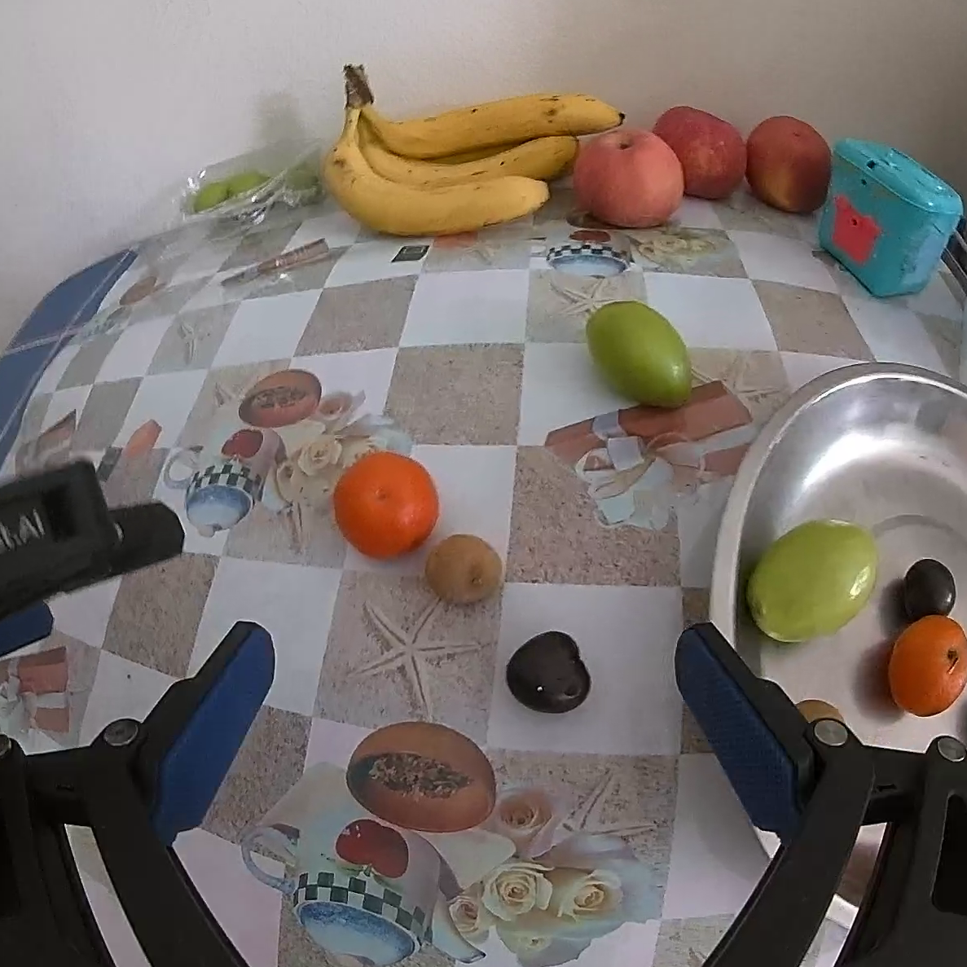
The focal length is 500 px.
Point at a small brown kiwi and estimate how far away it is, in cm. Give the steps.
Pixel: (463, 569)
Edge pixels: (424, 569), (503, 569)
Span in pixels = 503 − 424 = 79 px
Actual span ≈ 2.8 cm
Distance = focal length × actual span ÷ span in pixels = 500 × 2.8 ÷ 79 = 17.7 cm
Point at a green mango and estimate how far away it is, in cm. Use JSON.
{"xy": [639, 351], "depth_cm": 19.4}
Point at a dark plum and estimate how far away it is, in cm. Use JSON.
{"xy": [549, 673], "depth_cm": 14.8}
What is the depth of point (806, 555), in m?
0.135
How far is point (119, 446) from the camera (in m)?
0.273
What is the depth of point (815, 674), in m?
0.143
